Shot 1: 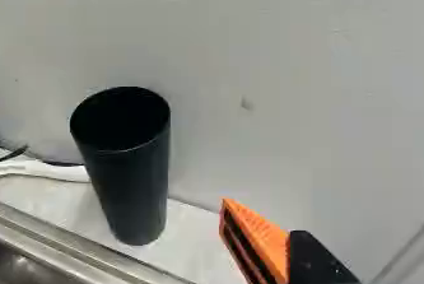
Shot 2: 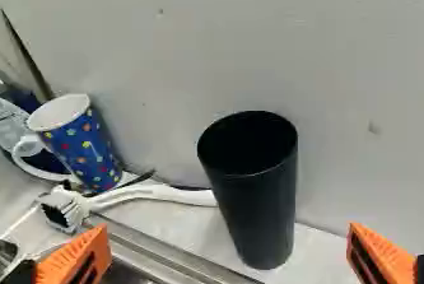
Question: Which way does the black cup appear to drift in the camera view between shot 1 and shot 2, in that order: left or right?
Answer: right

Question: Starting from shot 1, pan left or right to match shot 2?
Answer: left

